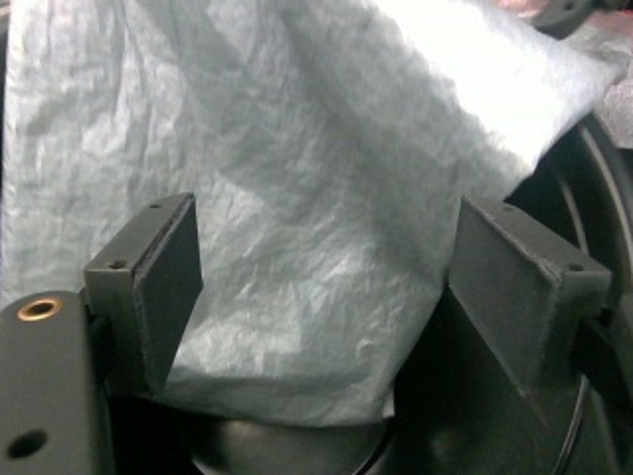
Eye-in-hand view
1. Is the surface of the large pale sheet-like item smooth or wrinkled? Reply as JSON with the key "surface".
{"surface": "wrinkled"}
2. Tell me how far into the scene the spot @ <279, 198> sits, measured from the camera. (Unit: m) Round it. Use a full sentence.
The spot @ <279, 198> sits 0.22 metres from the camera.
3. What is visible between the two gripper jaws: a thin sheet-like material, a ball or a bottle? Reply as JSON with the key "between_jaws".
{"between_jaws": "thin sheet-like material"}
4. whether the point at <378, 313> is farther from the viewer than the point at <50, 325>
Yes
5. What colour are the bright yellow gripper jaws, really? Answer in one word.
Grey
6. How far is the spot @ <279, 198> to the point at <380, 369> in m? Round it. Use a full sentence.
The vector from the spot @ <279, 198> to the point at <380, 369> has a length of 0.12 metres.
7. Which of the point at <0, 258> and the point at <604, 141> is at the front, depth-wise? Use a full sentence.
Between the point at <604, 141> and the point at <0, 258>, the nearer to the camera turns out to be the point at <604, 141>.
